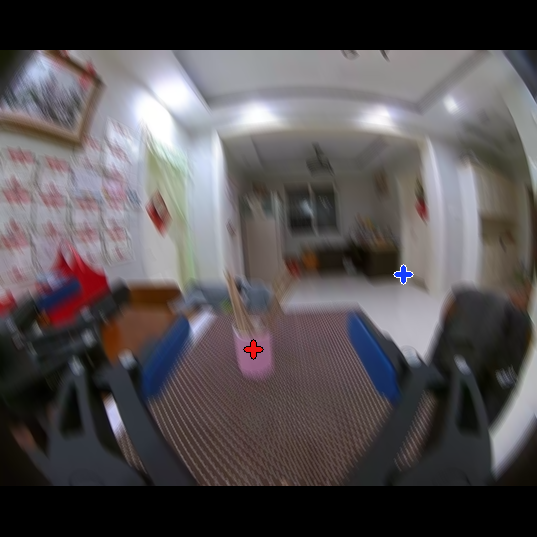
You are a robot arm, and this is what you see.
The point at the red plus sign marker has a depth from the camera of 40 cm.
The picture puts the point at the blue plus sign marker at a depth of 326 cm.
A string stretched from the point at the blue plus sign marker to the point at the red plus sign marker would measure 381 cm.
